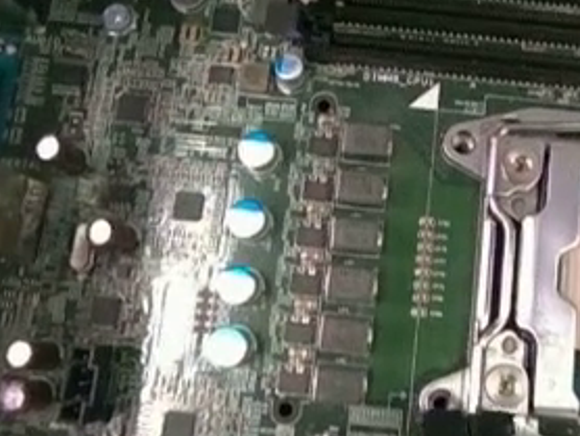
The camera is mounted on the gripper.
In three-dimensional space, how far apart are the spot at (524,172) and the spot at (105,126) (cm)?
9
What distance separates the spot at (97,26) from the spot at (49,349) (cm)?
7
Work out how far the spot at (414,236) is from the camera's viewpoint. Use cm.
18
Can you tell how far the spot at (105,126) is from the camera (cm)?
19
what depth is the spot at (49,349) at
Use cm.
18
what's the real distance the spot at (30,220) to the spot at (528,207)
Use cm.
11
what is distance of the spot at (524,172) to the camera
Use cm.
17
